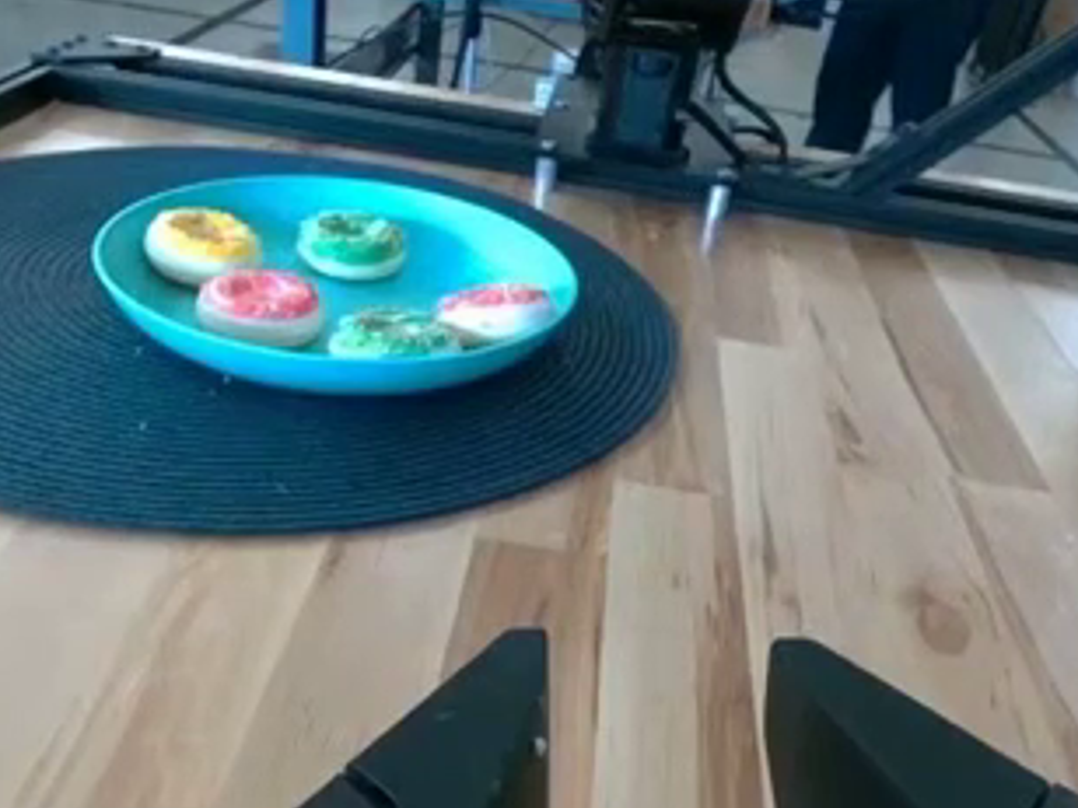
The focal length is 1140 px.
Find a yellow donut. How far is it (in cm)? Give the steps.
Position in the image: (201, 243)
Edges: (145, 251), (256, 240)
Size in pixels = √((256 − 145)² + (251 − 240)²) = 112 px
Physical size ≈ 4.8 cm
Depth = focal length × physical size ÷ size in pixels = 1140 × 4.8 ÷ 112 = 48.9 cm
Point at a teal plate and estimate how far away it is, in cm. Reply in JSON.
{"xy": [474, 246], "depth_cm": 54.7}
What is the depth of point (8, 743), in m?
0.273
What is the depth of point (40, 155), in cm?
61.7
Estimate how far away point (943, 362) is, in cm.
55.6
